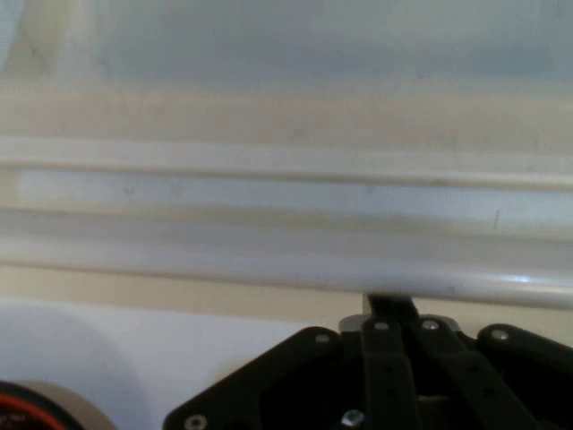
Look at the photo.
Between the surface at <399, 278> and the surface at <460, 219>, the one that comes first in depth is the surface at <399, 278>.
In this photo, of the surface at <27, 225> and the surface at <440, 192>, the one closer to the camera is the surface at <27, 225>.
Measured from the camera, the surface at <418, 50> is 311mm away.
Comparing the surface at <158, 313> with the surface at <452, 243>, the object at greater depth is the surface at <158, 313>.
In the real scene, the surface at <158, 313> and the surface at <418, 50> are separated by 209mm, point to point.
